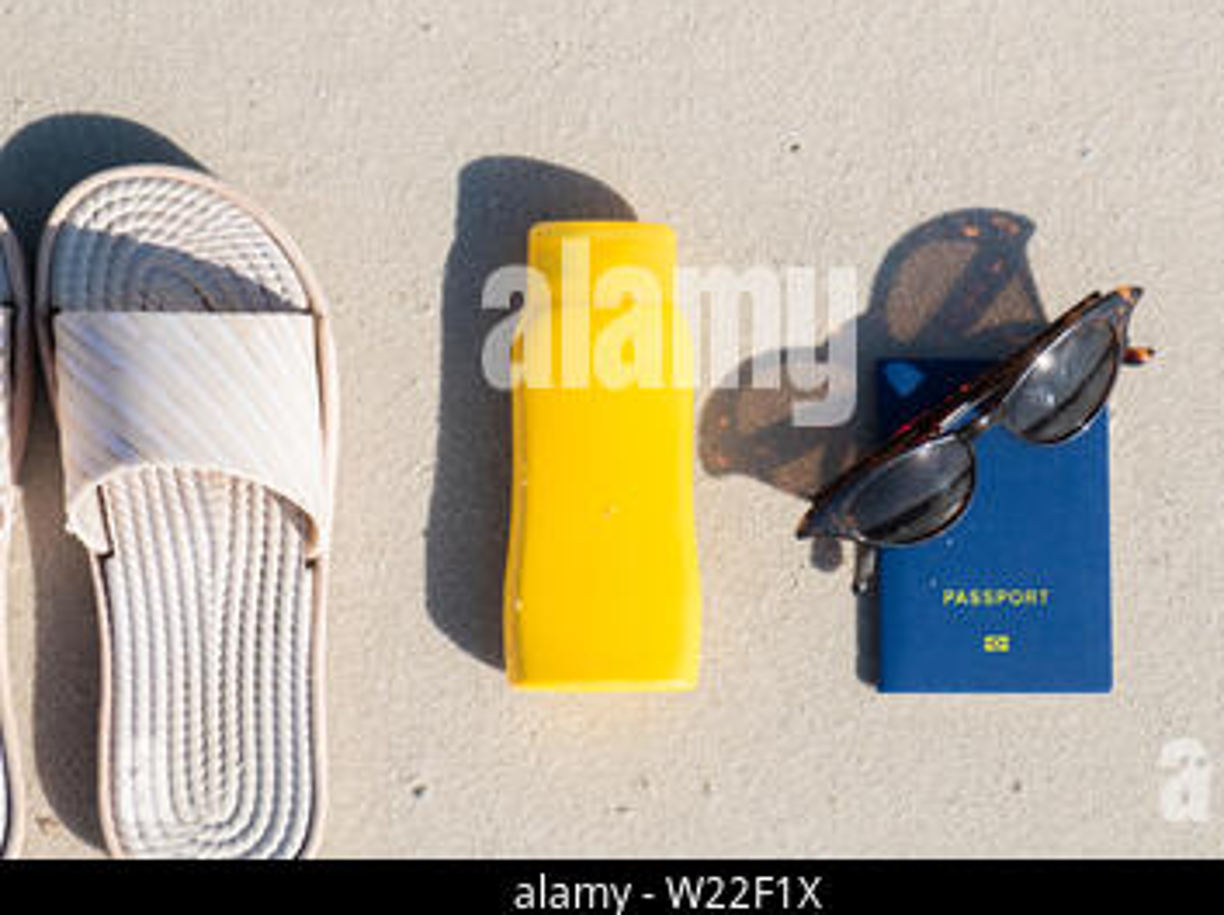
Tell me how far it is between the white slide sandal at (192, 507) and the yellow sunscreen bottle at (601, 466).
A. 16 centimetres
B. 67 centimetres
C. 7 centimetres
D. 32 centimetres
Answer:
A
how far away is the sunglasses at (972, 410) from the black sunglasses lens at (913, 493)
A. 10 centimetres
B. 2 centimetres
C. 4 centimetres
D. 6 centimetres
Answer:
C
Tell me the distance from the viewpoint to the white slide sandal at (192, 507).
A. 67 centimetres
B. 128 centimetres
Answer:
A
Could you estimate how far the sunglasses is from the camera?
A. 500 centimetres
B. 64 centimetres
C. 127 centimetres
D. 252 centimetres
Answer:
B
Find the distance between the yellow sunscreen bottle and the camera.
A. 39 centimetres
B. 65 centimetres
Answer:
B
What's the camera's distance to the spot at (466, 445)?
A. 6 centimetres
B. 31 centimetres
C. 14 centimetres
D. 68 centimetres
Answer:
D
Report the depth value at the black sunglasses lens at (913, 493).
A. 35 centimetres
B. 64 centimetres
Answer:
B
